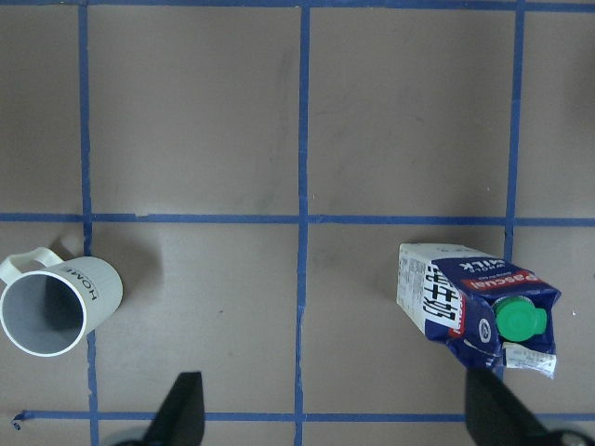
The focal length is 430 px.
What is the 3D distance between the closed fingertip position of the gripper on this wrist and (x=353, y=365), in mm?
366

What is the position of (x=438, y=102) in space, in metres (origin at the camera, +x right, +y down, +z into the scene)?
(0.154, -0.134, 0.475)

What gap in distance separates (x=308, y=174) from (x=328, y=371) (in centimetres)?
23.1

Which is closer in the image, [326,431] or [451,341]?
[451,341]

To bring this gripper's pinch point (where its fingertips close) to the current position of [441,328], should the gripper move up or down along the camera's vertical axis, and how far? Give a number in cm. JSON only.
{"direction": "down", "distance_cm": 3.2}

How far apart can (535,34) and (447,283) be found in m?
0.308

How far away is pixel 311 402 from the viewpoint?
0.510 meters

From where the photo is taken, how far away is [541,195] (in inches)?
19.19

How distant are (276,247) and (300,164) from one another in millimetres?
97

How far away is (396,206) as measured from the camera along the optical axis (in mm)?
487

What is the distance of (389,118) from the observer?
476mm

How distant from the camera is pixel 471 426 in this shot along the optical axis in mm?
140

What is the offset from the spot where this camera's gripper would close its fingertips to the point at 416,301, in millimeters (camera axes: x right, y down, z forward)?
(102, 17, 256)

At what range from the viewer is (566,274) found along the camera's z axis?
1.631 ft

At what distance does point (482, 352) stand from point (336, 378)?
227 mm

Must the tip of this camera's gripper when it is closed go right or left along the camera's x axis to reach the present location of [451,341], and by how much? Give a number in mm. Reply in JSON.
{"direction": "right", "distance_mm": 114}

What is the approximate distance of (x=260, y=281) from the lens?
0.494 meters

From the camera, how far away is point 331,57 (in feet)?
1.535

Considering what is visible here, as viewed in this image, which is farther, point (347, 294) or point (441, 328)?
point (347, 294)

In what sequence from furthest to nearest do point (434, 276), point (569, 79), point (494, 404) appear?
1. point (569, 79)
2. point (434, 276)
3. point (494, 404)

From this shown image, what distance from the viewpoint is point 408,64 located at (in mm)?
470

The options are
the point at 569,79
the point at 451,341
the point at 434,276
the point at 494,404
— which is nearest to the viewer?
the point at 494,404

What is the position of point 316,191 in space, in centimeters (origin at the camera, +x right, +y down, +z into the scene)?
(2.0, -3.6, 48.4)

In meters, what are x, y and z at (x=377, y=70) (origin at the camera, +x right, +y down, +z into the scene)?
(0.086, -0.168, 0.470)

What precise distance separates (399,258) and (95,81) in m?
0.389

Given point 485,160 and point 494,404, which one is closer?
point 494,404

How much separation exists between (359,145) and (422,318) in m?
0.198
